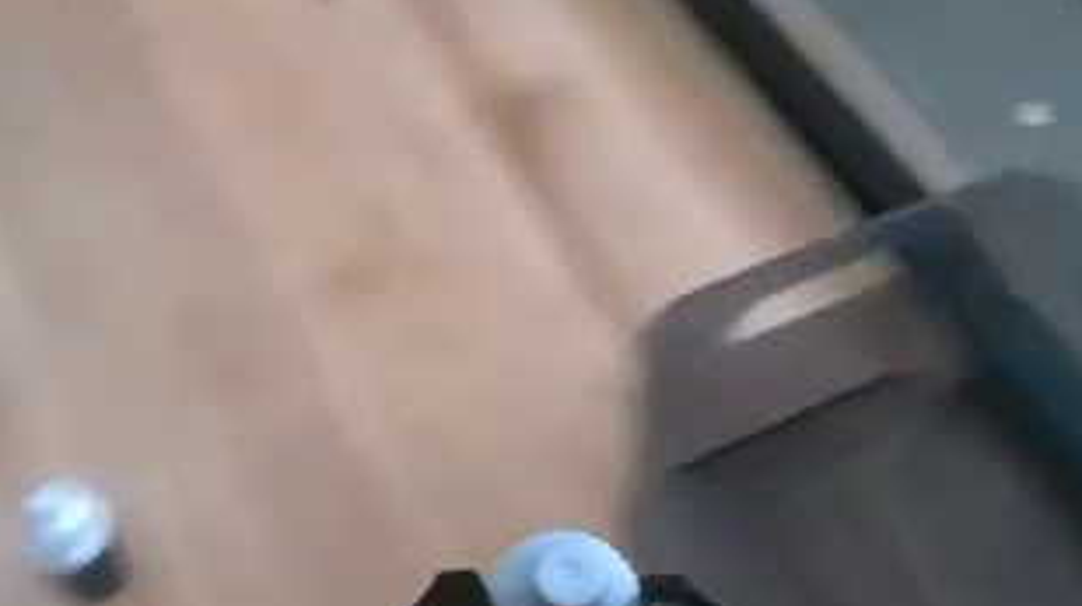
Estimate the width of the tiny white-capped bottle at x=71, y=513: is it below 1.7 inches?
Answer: Yep
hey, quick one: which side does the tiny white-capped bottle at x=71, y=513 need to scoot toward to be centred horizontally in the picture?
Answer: right
